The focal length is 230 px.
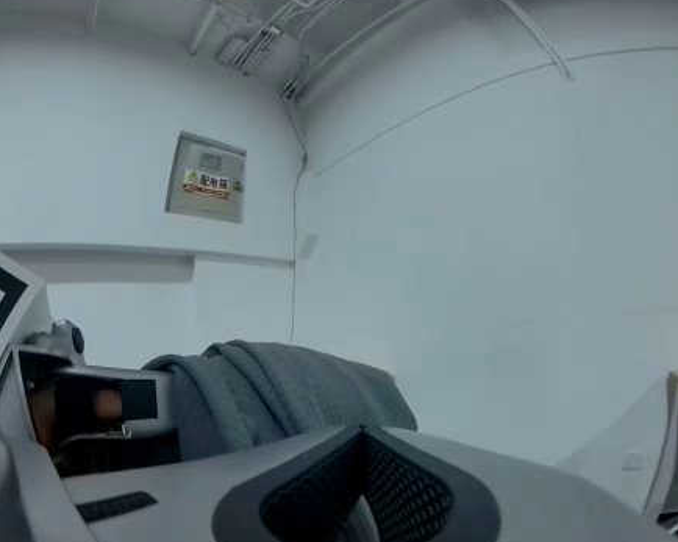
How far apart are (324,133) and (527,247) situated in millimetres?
1508

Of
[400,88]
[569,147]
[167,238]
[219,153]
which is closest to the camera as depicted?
[569,147]

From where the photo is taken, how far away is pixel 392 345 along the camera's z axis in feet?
3.562

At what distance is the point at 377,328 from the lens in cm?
116.0

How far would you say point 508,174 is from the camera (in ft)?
2.560

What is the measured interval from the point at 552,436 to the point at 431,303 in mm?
737

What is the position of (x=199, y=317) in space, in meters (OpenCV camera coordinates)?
(-0.731, 0.223, 1.142)

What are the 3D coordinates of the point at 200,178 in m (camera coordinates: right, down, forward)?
(-0.777, -0.527, 1.242)

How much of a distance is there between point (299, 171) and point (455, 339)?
4.962 feet

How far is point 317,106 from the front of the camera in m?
1.720

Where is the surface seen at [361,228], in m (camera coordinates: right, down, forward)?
(0.122, -0.234, 1.300)

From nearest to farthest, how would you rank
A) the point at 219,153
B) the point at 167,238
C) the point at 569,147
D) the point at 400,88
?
the point at 569,147, the point at 167,238, the point at 400,88, the point at 219,153

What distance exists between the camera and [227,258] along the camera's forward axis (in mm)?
1286

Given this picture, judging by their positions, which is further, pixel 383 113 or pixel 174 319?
pixel 383 113

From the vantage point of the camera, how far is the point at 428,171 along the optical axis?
1039 millimetres

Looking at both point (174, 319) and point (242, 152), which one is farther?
point (242, 152)

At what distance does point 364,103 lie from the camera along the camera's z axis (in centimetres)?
138.8

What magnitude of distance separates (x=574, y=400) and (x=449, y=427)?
531 mm

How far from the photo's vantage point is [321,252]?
1.530 m

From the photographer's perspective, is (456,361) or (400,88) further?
(400,88)

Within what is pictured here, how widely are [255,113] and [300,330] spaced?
1.548 metres

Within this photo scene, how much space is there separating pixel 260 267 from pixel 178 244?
467 millimetres

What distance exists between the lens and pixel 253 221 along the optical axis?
139.9 cm
